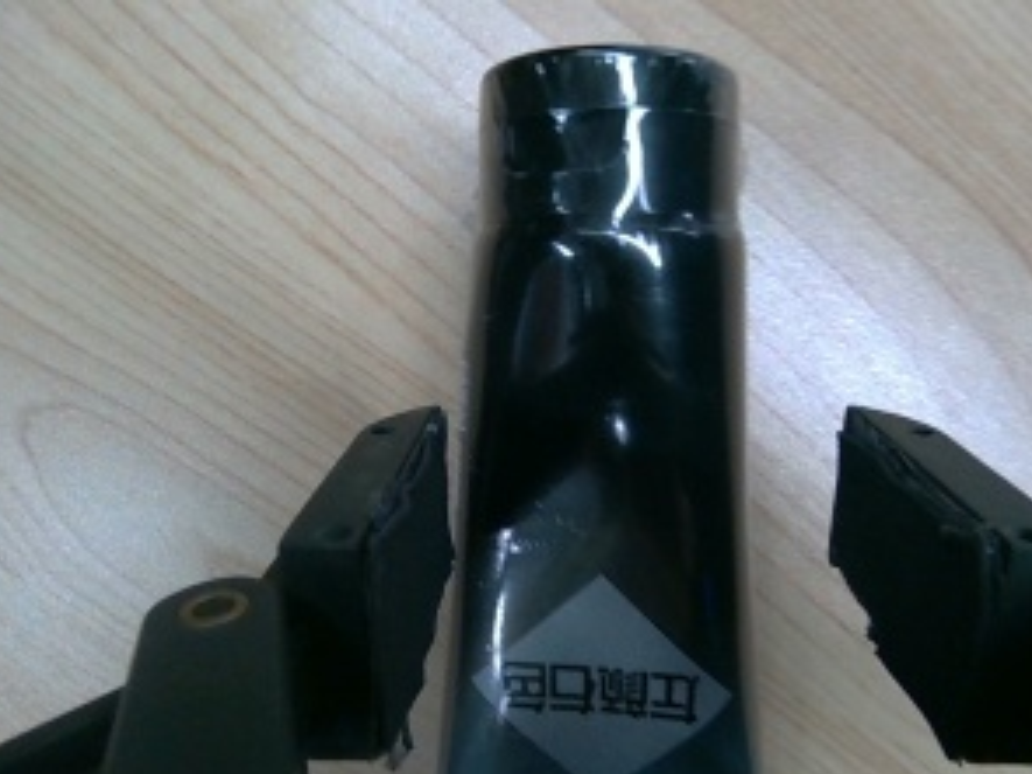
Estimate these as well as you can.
The true width of the grey diamond label at column 596, row 684 is 1.0 inches.
From the viewpoint of this photo, the glossy black bottle at column 599, row 751 is 4.2 inches away.
The range from the camera to the grey diamond label at column 596, row 684 is 4.2 inches.
